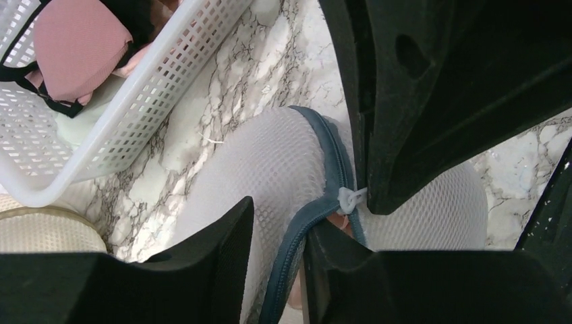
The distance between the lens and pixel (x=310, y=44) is thirty-one centimetres.
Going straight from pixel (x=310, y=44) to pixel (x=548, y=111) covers twenty-six centimetres.
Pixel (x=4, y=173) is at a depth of twenty-six centimetres.
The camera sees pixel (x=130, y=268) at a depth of four centimetres.
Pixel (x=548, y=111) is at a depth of eight centimetres.
